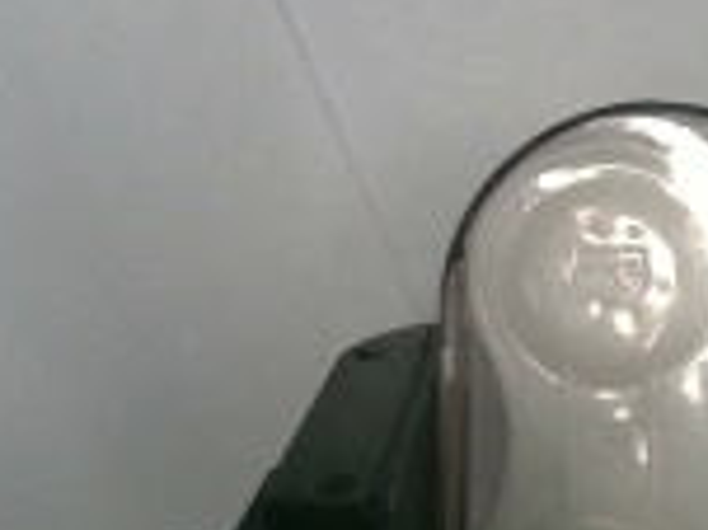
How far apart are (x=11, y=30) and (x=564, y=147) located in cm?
10.4

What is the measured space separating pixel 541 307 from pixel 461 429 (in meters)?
0.011

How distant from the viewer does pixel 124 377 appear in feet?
0.463

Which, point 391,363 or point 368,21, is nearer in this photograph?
point 391,363

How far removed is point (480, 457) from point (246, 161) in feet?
0.256

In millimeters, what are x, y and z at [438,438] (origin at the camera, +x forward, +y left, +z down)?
(83, -7, 14)

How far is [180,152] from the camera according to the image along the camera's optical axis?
0.488 ft

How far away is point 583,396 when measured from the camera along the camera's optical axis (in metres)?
0.077

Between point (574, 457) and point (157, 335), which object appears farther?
point (157, 335)

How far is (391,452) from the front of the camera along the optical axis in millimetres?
74

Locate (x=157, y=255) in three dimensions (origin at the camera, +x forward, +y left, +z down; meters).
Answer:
(0.145, 0.025, -0.001)

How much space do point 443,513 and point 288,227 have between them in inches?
2.70

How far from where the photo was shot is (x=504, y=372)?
7.9 cm

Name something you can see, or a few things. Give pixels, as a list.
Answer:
- clear case [654,452]

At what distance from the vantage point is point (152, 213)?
0.147 meters

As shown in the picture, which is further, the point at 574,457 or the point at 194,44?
the point at 194,44

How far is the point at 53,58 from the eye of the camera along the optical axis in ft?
0.516

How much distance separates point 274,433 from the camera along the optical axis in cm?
13.4
